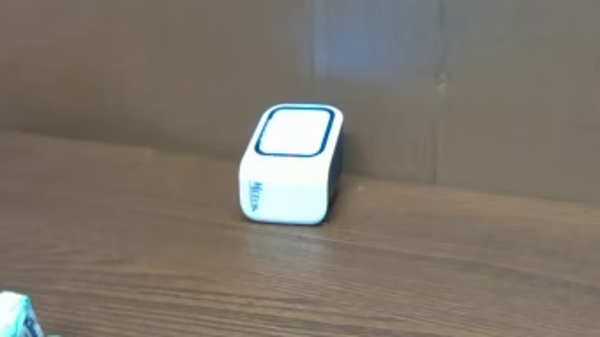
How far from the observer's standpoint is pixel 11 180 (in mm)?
727

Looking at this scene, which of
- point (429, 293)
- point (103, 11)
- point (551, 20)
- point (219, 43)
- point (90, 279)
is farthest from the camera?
point (103, 11)

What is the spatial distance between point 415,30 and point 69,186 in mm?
439

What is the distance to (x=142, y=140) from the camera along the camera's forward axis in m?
0.836

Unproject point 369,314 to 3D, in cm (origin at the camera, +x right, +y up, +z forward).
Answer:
(5.3, -11.1, 42.3)

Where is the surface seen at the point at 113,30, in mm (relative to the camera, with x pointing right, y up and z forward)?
(-242, 180, 789)

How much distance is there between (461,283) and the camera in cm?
45.3

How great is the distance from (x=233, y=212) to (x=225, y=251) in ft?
0.271

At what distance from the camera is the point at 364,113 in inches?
25.90

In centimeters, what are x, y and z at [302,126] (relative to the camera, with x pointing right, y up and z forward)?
(0.5, 4.3, 60.0)

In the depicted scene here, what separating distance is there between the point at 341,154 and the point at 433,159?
0.104 m

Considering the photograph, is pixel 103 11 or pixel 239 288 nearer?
pixel 239 288

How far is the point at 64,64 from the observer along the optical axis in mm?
856

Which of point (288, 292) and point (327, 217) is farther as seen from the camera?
point (327, 217)

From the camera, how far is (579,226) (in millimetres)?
530

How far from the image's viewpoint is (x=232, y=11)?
0.693 meters

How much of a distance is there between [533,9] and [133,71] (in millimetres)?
516

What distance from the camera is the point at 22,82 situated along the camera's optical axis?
91.1 cm

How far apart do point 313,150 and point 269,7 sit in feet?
0.653

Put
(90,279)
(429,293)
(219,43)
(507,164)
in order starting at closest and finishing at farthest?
(429,293) < (90,279) < (507,164) < (219,43)

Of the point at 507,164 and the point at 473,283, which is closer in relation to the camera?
the point at 473,283

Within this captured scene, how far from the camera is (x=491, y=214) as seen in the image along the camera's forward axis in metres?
0.566

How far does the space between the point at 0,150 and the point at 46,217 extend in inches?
10.96
